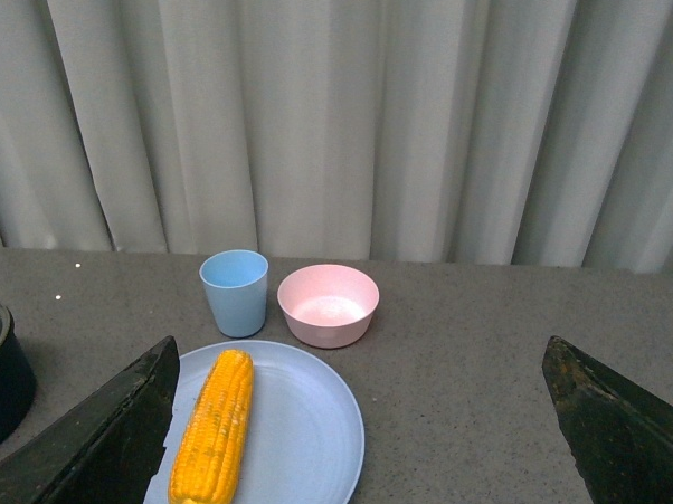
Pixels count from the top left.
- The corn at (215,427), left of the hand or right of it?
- Easy: left.
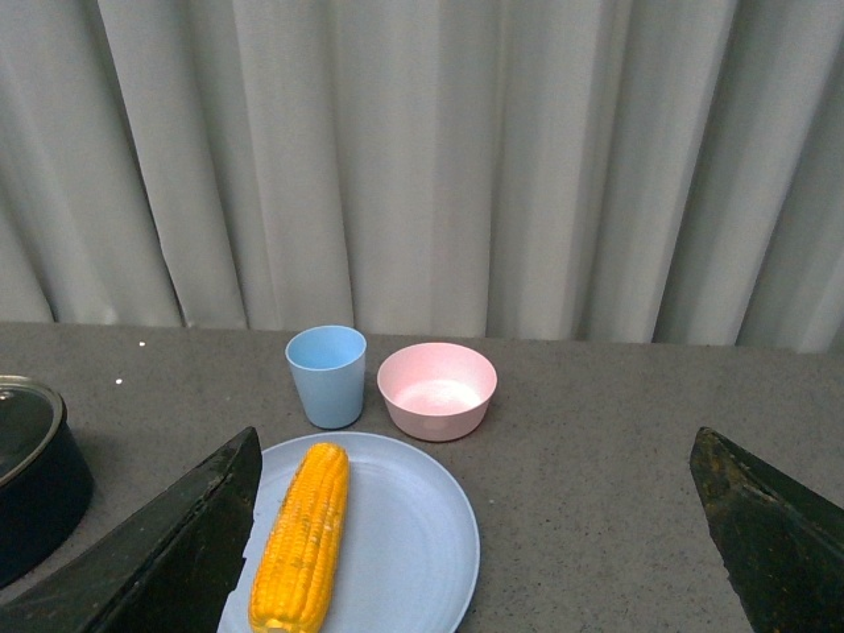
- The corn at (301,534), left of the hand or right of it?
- Easy: left.
